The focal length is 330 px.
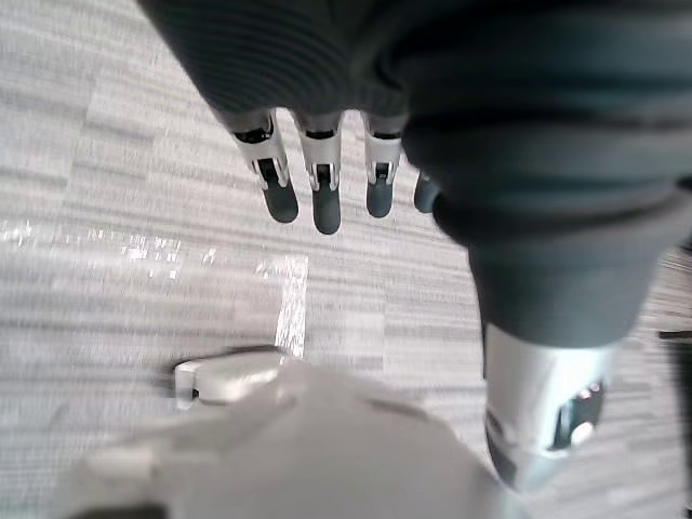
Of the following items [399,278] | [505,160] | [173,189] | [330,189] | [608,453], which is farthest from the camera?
[608,453]

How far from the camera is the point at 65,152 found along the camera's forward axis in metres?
0.474

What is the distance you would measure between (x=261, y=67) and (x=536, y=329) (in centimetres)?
7.8

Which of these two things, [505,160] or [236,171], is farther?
[236,171]

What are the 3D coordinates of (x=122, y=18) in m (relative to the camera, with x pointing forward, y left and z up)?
(0.538, 0.390, 0.418)

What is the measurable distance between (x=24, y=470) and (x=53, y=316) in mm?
194

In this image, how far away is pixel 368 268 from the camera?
0.653m

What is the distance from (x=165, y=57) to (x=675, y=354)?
1.669 meters

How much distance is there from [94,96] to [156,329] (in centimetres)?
37.4

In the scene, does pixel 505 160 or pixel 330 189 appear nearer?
pixel 505 160

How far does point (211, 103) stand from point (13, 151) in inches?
22.86

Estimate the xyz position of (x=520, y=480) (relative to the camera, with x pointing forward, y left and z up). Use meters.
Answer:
(0.086, -0.044, -0.056)

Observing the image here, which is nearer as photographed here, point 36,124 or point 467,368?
point 36,124

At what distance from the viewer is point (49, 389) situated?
1.383 ft

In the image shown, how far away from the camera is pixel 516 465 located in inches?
3.27

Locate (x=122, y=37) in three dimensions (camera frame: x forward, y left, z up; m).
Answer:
(0.533, 0.386, 0.383)

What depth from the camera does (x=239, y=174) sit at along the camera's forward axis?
57.5 centimetres

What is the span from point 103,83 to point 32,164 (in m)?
0.166

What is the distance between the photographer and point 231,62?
0.069 meters

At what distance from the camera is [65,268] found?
0.451 metres

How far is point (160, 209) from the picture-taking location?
51.3 cm

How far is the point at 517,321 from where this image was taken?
6.3cm

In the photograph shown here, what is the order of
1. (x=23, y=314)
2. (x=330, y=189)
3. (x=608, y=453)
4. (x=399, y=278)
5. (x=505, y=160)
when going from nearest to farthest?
(x=505, y=160) → (x=330, y=189) → (x=23, y=314) → (x=399, y=278) → (x=608, y=453)
